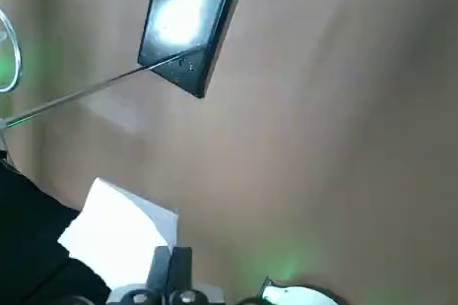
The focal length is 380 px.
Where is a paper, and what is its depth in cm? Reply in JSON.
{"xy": [114, 236], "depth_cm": 17.5}
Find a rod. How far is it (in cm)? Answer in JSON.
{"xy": [3, 123], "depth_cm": 36.7}
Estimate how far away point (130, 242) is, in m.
0.169
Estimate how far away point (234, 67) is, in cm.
57.1
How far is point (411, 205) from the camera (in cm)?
51.6
